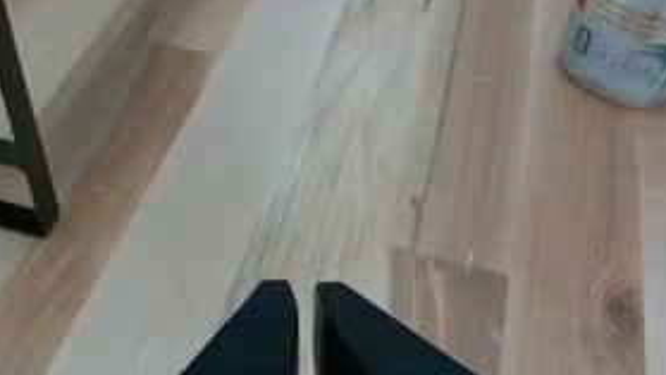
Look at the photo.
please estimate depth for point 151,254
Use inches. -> 10.2 inches
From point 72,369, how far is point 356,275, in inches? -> 3.8 inches
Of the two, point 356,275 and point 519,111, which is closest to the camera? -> point 356,275
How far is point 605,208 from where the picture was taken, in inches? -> 11.7 inches
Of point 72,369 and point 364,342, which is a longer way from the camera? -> point 72,369
